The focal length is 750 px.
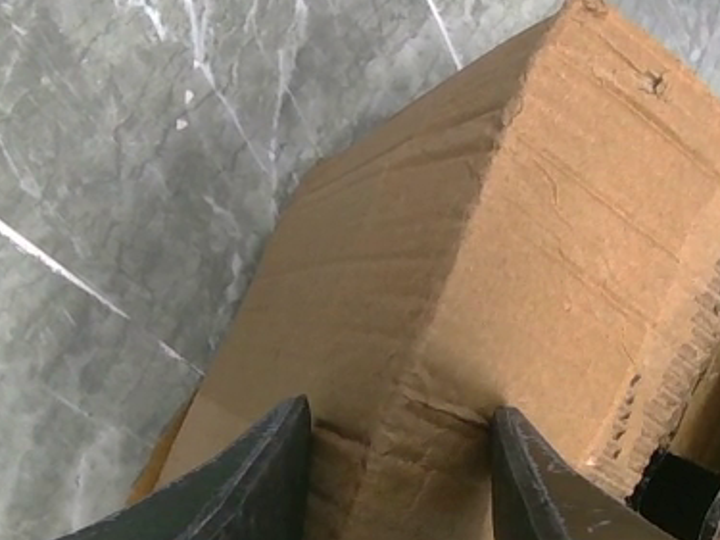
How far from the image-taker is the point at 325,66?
0.32 metres

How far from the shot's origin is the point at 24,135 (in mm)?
272

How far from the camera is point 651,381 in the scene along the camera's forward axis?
5.95 inches

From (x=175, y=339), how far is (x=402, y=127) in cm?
13.4

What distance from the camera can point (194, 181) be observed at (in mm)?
295

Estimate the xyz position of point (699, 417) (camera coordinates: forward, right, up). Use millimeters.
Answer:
(156, 74, -32)

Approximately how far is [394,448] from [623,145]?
0.08 m

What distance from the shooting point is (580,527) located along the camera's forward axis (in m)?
0.08

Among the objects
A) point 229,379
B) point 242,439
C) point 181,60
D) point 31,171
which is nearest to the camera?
point 242,439

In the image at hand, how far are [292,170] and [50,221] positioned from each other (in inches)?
3.60

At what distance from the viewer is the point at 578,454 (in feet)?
0.47

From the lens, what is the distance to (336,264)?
19.6 centimetres

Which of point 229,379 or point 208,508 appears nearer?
point 208,508

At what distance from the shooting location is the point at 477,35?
348 mm

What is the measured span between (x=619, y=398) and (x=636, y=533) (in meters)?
0.07

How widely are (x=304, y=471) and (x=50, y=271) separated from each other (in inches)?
6.92

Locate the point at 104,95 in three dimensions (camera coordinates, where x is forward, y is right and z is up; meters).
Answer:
(0.284, -0.091, 0.062)

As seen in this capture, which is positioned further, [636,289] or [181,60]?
[181,60]

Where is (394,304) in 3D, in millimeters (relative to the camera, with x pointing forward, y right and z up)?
(147, 7, -7)

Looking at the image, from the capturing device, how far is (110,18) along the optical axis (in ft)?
0.94

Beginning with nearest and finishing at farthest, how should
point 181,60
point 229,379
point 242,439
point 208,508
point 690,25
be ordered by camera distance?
point 208,508
point 242,439
point 229,379
point 181,60
point 690,25

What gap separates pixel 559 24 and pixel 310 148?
17.6 centimetres

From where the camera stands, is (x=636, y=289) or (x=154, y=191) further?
(x=154, y=191)
